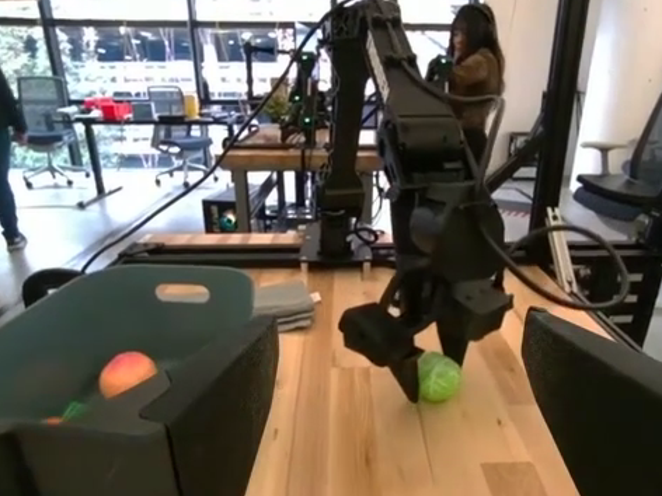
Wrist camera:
Question: camera to the spot at (146, 38) distance pls
Answer: About 3.74 meters.

Question: Where along the depth axis is the spot at (237, 444), counting from the camera?
Answer: About 0.08 meters.

Question: i need the depth for the spot at (171, 58)
Answer: About 3.78 meters.

Question: Could you tell me how far apart the spot at (56, 210) and the spot at (112, 44) really are?
Answer: About 1.42 meters.

Question: Measure how far the spot at (171, 58) and the spot at (97, 52) are from each other.
Answer: About 0.60 meters.

Question: What distance is the spot at (56, 210) from the camera at?
Answer: About 3.73 meters.

